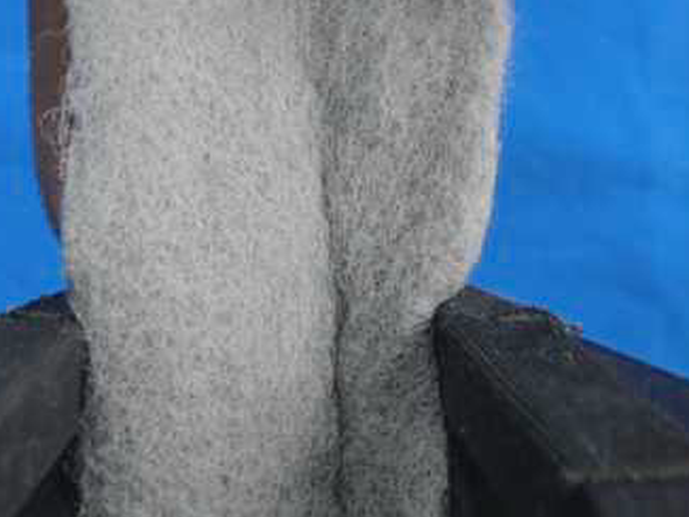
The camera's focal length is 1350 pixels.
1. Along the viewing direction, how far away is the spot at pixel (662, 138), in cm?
approximately 32.6 cm
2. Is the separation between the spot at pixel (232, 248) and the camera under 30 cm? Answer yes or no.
yes
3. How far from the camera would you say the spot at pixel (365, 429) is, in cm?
approximately 14.9 cm
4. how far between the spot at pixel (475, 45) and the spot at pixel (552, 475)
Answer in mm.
approximately 56 mm
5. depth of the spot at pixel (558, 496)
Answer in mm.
approximately 102 mm
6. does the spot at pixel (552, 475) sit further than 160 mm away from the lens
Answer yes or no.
no
